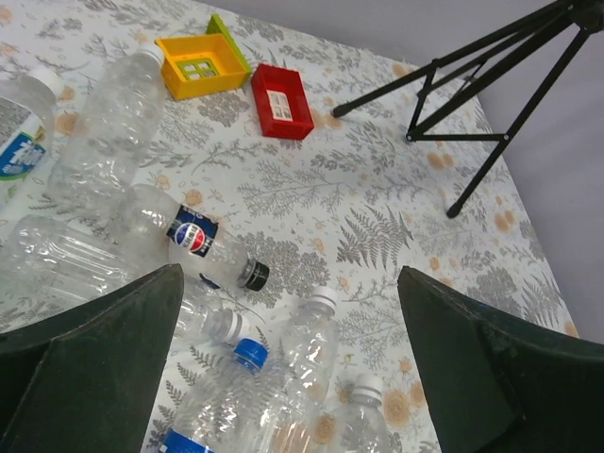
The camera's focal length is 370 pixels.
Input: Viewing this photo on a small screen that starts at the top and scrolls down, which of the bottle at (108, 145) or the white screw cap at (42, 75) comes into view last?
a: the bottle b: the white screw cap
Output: a
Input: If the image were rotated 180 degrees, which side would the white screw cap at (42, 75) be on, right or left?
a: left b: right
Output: b
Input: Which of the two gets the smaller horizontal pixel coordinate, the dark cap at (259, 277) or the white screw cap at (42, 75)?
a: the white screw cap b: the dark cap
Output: a
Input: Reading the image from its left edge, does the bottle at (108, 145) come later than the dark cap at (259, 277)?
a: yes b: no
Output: b
